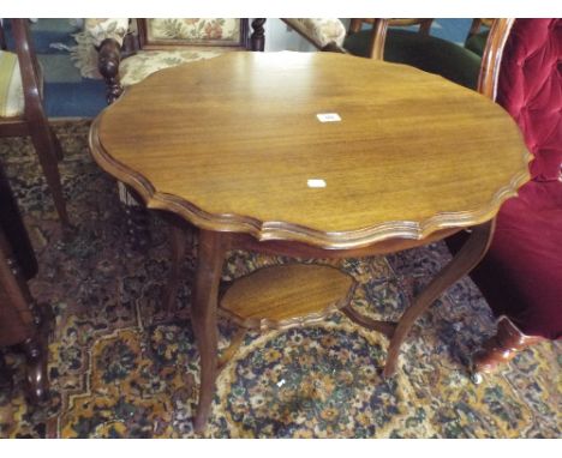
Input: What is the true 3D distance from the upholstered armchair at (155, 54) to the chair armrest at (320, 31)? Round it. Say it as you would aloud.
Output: Fifty-one centimetres
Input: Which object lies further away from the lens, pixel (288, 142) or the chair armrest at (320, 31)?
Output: The chair armrest at (320, 31)
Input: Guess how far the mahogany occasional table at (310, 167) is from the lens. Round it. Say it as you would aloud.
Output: One hundred thirty-seven centimetres
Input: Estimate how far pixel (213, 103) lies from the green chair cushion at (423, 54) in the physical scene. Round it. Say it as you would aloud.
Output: One hundred twenty-eight centimetres
